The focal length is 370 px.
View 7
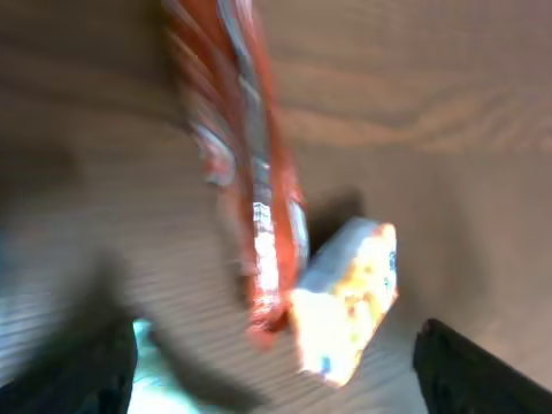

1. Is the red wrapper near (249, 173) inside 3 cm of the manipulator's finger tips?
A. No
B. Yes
A
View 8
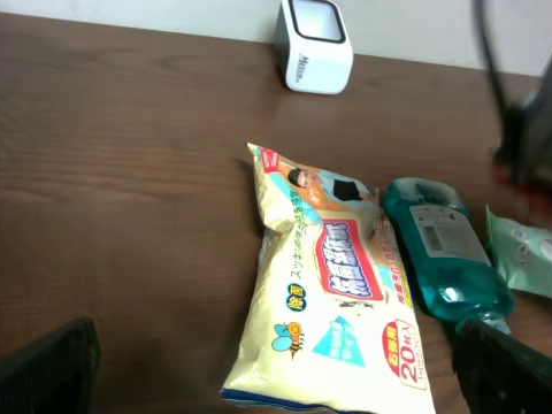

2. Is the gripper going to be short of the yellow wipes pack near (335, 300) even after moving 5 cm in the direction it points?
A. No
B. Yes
B
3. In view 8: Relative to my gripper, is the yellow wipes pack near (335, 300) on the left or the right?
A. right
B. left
A
